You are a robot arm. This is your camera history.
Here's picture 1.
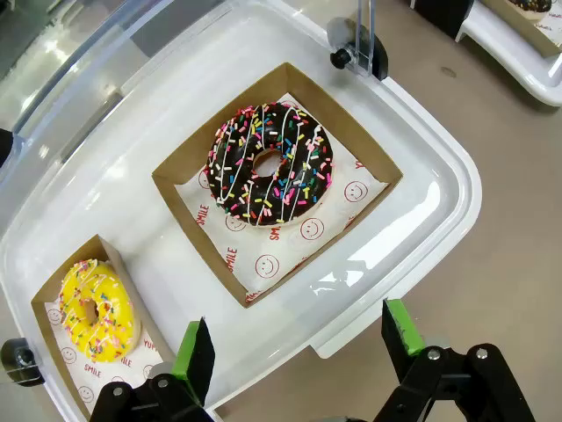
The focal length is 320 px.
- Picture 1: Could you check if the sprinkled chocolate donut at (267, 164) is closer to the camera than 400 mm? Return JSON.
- {"value": true}
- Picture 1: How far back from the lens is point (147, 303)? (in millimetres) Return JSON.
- {"value_mm": 258}
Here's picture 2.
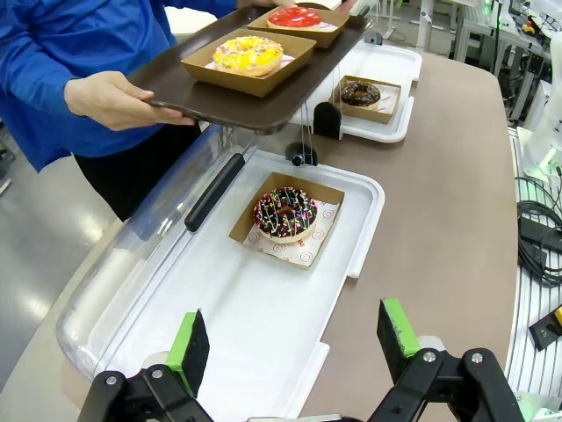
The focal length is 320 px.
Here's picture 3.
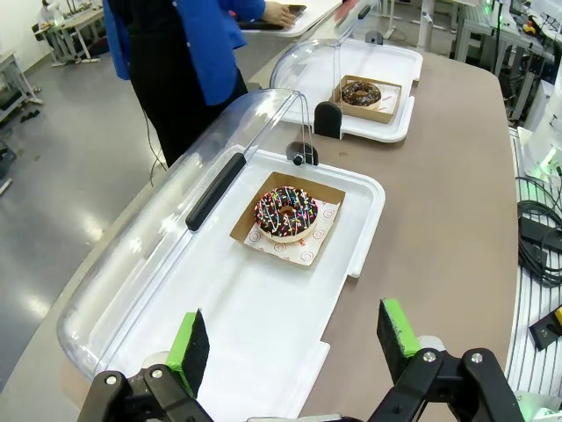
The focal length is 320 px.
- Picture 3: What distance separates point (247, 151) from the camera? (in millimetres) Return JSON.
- {"value_mm": 328}
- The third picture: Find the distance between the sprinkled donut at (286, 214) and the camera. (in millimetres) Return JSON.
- {"value_mm": 465}
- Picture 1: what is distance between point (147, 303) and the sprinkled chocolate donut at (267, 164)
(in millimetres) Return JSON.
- {"value_mm": 160}
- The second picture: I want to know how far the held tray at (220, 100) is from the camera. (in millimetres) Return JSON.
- {"value_mm": 381}
